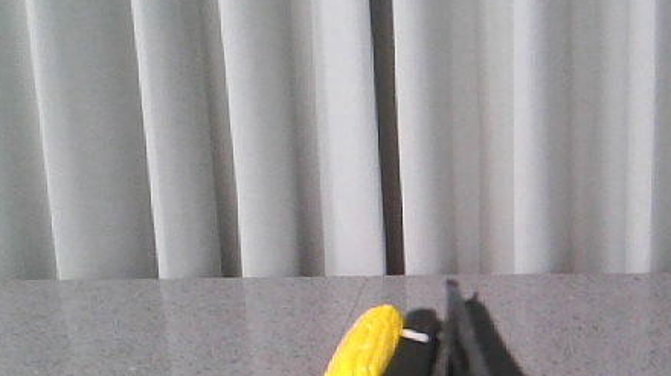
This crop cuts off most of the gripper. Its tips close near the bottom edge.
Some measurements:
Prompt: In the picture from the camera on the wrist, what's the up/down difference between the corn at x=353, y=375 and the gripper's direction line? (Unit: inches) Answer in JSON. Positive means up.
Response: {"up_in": -8.8}

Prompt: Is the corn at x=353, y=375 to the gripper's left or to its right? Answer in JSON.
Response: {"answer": "left"}

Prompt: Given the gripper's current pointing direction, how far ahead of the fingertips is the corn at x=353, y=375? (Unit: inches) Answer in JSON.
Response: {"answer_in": 11.7}

